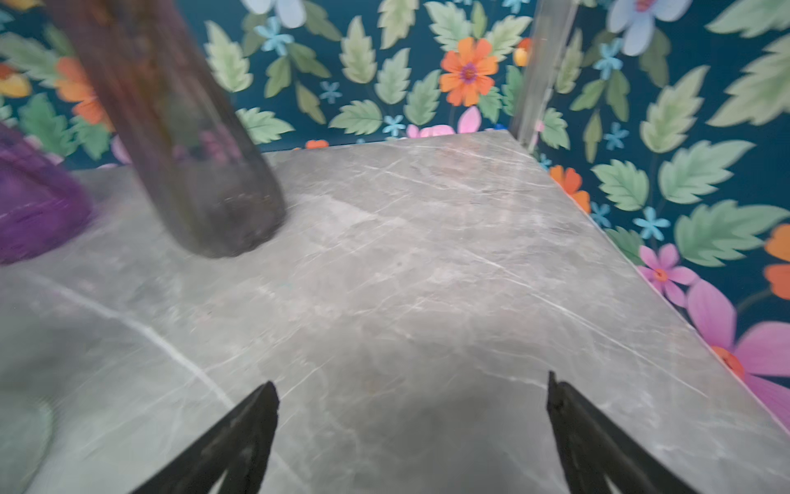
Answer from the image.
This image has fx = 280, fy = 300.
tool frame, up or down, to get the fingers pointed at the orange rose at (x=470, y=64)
up
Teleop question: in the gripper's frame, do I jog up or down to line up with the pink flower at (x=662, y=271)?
down
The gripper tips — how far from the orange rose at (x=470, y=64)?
44.0 cm
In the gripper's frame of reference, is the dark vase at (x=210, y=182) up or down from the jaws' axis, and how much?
2.6 cm up
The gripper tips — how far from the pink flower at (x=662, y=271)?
33.0 cm
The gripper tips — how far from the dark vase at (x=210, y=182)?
22.4 cm
